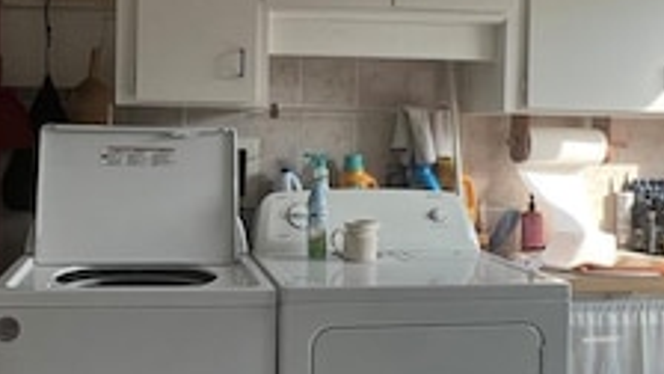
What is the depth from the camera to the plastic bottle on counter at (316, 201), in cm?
239.1
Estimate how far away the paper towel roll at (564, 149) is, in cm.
272.1
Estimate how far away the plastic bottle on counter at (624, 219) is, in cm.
285.2
